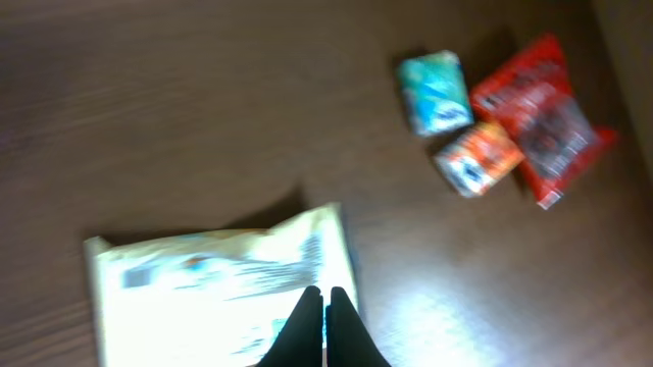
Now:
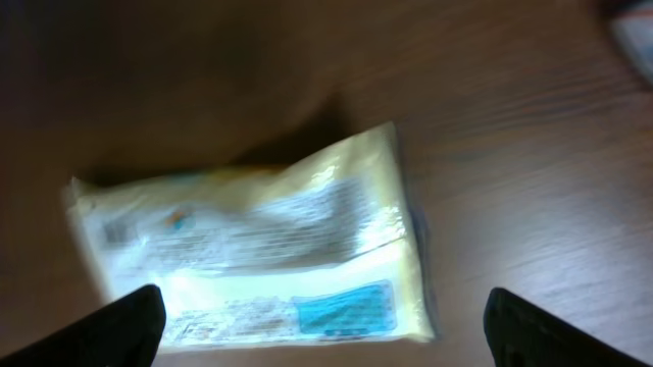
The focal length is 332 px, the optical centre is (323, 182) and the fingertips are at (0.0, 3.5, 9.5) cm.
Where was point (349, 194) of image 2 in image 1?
[313, 245]
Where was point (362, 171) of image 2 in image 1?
[322, 231]
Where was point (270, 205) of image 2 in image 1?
[263, 252]
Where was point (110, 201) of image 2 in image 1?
[136, 252]
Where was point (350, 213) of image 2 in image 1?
[314, 257]
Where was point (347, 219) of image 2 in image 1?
[313, 261]
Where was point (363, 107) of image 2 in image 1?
[315, 192]
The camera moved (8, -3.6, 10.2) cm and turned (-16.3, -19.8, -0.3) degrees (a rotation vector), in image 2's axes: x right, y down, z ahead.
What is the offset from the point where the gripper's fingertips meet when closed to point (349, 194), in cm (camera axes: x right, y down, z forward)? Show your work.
In image 1: (313, 245)
Lens distortion: small
Corrected for the turn = (313, 245) rotated by (16.3, 19.8, 0.3) degrees = (431, 150)
Parallax in x = 431 - 349 = 82 px
Pixels from centre = 431 - 323 = 108 px
Depth = (focal length · move right - pixels from centre · move ahead) / parallax = (332 · 8 - 108 · 10.2) / 82 = (2656 - 1101.6) / 82 = 1554.4 / 82 = 19.0 cm
Right of the camera = (x - centre x) · depth / focal length = (349 - 323) · 19.0 / 332 = 1.5 cm
Down from the camera = (y - centre y) · depth / focal length = (194 - 182) · 19.0 / 332 = 0.7 cm
Offset = (right, down, depth) - fingertips = (1.5, 0.7, 19.0) - (0.0, 3.5, 9.5) = (1.5, -2.8, 9.5) cm
Would the fingertips close on that exact spot? no
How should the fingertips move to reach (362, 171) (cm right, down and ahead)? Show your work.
In image 1: (322, 231)
Lens distortion: small
Corrected for the turn = (322, 231) rotated by (16.3, 19.8, 0.3) degrees = (442, 135)
Parallax in x = 442 - 362 = 80 px
Pixels from centre = 442 - 323 = 119 px
Depth = (focal length · move right - pixels from centre · move ahead) / parallax = (332 · 8 - 119 · 10.2) / 80 = (2656 - 1213.8) / 80 = 1442.2 / 80 = 18.0 cm
Right of the camera = (x - centre x) · depth / focal length = (362 - 323) · 18.0 / 332 = 2.1 cm
Down from the camera = (y - centre y) · depth / focal length = (171 - 182) · 18.0 / 332 = -0.6 cm
Offset = (right, down, depth) - fingertips = (2.1, -0.6, 18.0) - (0.0, 3.5, 9.5) = (2.1, -4.1, 8.5) cm
Would the fingertips close on that exact spot? no
